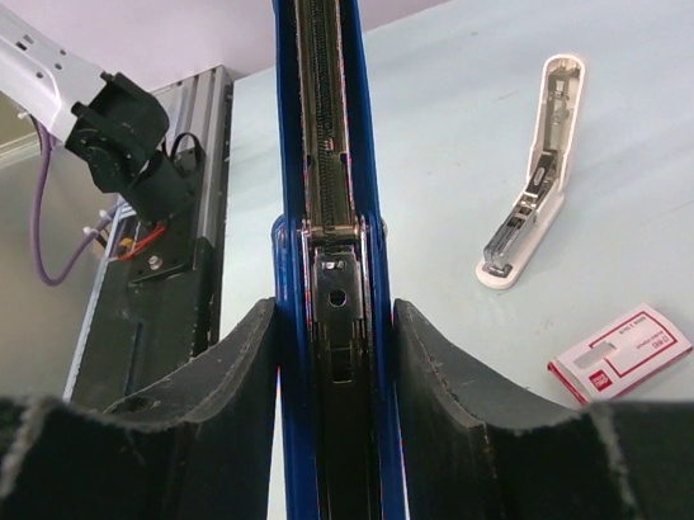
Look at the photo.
- the depth at the surface at x=647, y=89?
- About 45.4 cm.
- the depth at the surface at x=218, y=3?
- About 66.2 cm.
- the depth at the surface at x=251, y=284?
- About 45.7 cm.
- the depth at the surface at x=241, y=6?
- About 66.8 cm.
- the depth at the surface at x=10, y=425?
- About 3.3 cm.
- the depth at the surface at x=426, y=208?
- About 44.7 cm.
